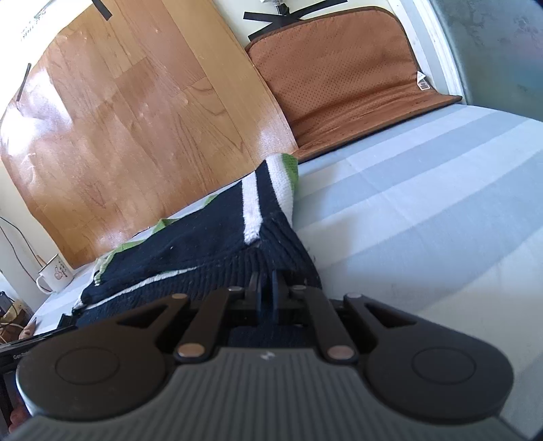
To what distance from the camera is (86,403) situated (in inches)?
1.29

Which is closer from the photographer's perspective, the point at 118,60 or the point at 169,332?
the point at 169,332

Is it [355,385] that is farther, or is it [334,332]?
[334,332]

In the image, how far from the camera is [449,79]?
12.24 inches

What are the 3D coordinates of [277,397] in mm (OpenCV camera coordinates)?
(2, 35, 41)

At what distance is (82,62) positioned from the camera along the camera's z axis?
0.359 metres

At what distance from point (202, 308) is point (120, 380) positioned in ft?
0.133

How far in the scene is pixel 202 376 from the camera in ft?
0.149

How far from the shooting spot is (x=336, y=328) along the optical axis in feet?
0.218

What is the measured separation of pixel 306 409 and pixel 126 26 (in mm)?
603

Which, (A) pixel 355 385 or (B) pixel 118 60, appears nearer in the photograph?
(A) pixel 355 385

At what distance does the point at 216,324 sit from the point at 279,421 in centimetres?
3.8

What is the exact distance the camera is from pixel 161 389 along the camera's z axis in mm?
40

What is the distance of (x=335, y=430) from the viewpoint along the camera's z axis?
3.3 centimetres

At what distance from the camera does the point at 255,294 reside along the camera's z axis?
0.333ft

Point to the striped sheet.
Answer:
(424, 210)

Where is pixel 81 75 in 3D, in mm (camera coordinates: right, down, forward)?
(-408, -319, 369)

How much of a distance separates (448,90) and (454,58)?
66 mm
